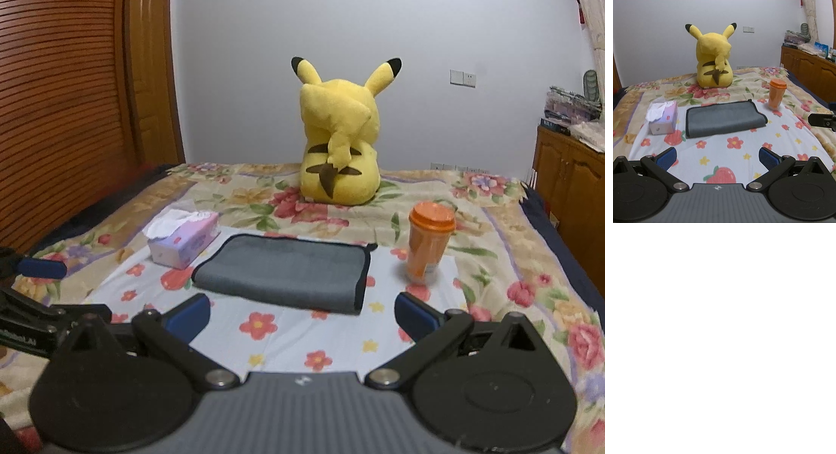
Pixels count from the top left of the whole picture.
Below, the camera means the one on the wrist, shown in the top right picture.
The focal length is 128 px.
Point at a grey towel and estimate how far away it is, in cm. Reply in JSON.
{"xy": [724, 118], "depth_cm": 49.0}
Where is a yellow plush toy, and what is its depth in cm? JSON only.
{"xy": [714, 58], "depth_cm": 70.5}
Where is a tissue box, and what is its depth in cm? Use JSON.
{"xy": [662, 116], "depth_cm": 42.7}
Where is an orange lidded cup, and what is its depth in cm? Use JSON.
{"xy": [776, 94], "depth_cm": 50.7}
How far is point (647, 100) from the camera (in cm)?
69.1
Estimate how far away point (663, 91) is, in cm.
79.4
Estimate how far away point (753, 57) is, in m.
1.72
